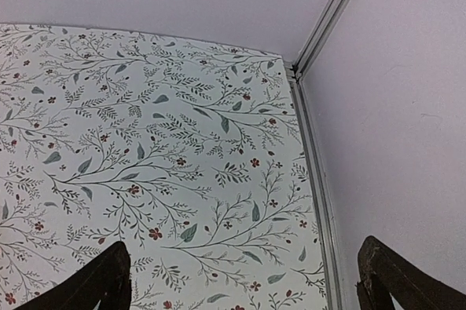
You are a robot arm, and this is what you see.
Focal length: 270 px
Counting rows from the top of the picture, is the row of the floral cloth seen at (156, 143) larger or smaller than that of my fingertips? smaller
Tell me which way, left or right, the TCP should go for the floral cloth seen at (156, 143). left
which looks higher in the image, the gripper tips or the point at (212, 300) the gripper tips
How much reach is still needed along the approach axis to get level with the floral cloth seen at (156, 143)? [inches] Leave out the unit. 12.4
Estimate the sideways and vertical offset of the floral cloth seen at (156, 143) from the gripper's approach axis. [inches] left by 5.5 / down by 5.1
